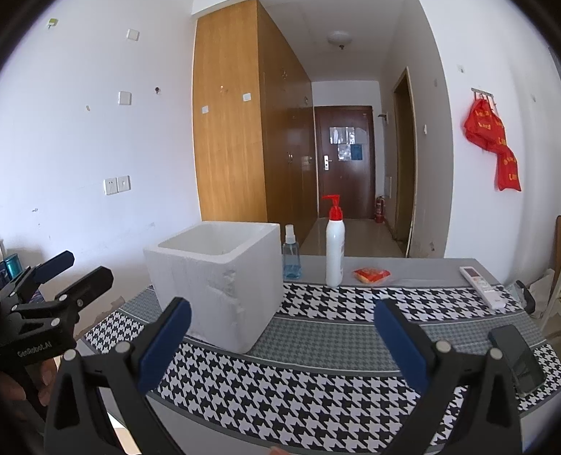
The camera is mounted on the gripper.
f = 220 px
(1) Work out which of the grey table located at (409,266) and the surface at (100,306) is closer to the camera. Answer in JSON.
Solution: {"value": "grey table located at (409,266)"}
(2) Pick the nearer of the foam box located at (217,279) and the surface at (157,217). Answer in JSON.
Solution: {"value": "foam box located at (217,279)"}
(3) Estimate how far from the lens the houndstooth cloth located at (318,355) is. In centimetres, please. Answer in JSON.
Solution: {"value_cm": 28.7}
(4) Compare the surface at (247,139) with the surface at (325,400): which one is closer to the camera? Answer in JSON.
Solution: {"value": "surface at (325,400)"}
(5) The houndstooth cloth located at (318,355) is how far from the surface at (325,400)? In centimetres, please. Answer in JSON.
Solution: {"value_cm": 8.3}
(6) How far is the surface at (258,200) from where the picture was taken? In centimetres, please. Answer in JSON.
Solution: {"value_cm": 158.1}
